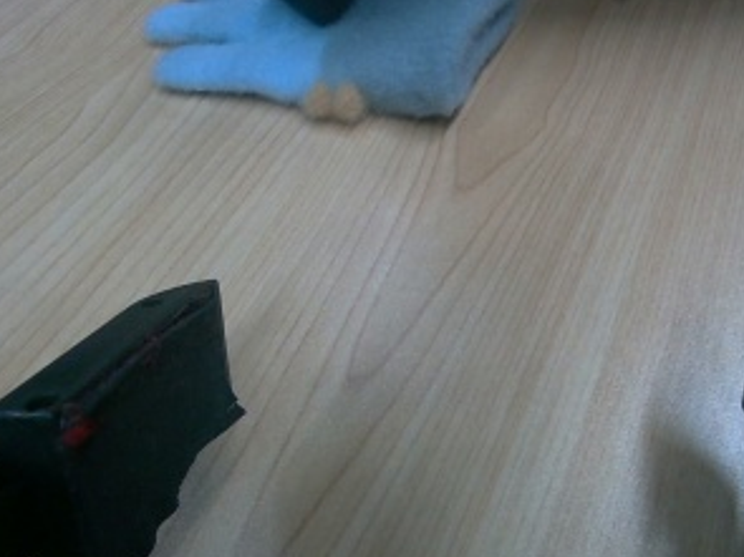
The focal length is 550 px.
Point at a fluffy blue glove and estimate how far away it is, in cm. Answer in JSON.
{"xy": [394, 61], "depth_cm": 15.2}
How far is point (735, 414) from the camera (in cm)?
10.8
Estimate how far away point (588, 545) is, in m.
0.097
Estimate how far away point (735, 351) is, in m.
0.115
